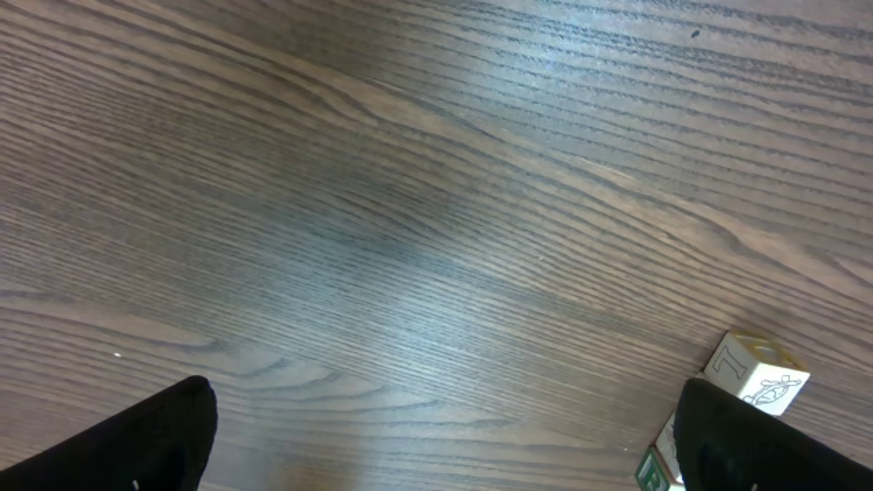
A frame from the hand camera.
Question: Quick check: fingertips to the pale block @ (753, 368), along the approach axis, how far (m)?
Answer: 0.107 metres more.

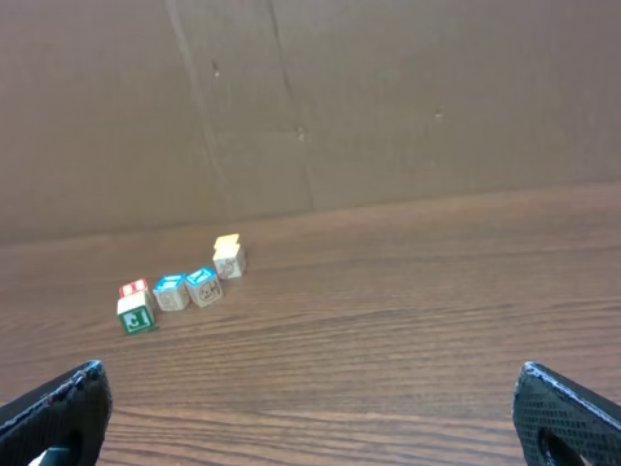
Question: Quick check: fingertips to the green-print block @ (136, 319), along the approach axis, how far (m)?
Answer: 0.298 metres more.

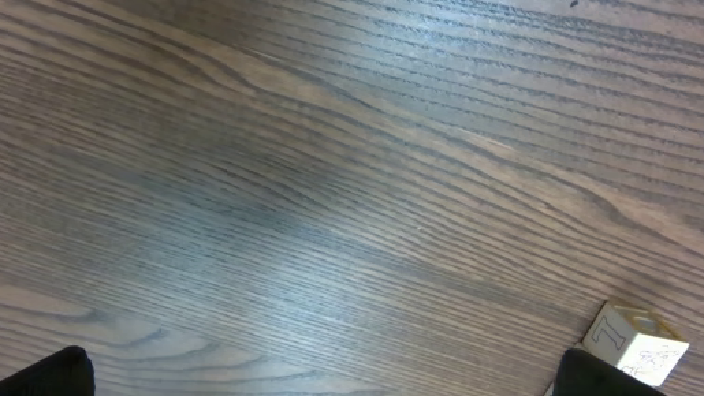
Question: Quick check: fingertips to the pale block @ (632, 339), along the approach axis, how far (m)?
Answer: 0.107 metres more.

